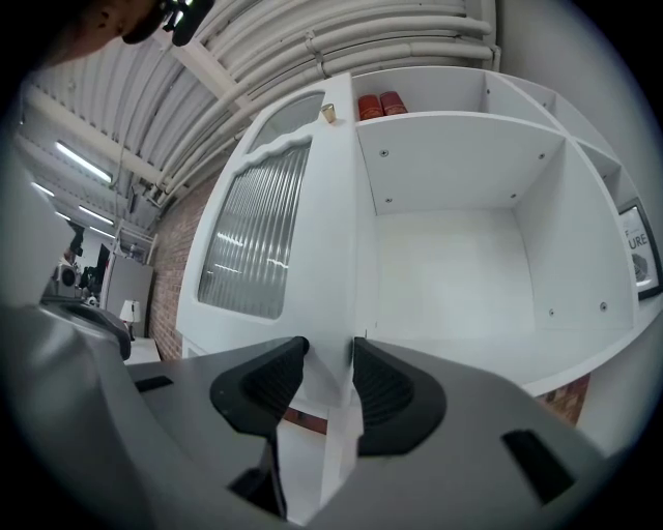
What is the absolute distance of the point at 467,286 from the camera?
10.26 inches

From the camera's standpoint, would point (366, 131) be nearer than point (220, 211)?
Yes

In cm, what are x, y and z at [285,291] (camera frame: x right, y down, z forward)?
(-4.1, 2.5, 13.5)

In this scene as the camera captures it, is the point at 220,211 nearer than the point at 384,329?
Yes

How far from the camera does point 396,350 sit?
8.1 cm

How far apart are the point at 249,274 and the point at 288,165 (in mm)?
163

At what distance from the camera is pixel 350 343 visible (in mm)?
113

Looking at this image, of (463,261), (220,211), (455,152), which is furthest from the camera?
(463,261)

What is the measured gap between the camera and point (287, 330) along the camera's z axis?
0.419 feet

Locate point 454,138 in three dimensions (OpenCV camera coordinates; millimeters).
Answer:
(181, -185, 156)

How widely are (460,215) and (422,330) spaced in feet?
0.906

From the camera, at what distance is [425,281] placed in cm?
30.1

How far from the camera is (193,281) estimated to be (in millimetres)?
202

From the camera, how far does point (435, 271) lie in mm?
297

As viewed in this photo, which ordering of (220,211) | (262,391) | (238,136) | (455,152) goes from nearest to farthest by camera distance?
(262,391), (455,152), (220,211), (238,136)

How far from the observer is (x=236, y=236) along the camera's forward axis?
0.201 m

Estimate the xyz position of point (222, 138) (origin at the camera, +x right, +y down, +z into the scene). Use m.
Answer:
(-0.915, -1.053, 0.933)

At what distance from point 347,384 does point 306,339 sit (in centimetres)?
5.1

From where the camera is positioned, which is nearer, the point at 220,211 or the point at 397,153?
the point at 397,153

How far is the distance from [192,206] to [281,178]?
181.7 centimetres

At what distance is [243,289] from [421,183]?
0.344 metres

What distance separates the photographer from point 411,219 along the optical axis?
343mm

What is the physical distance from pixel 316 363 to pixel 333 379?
0.019 m
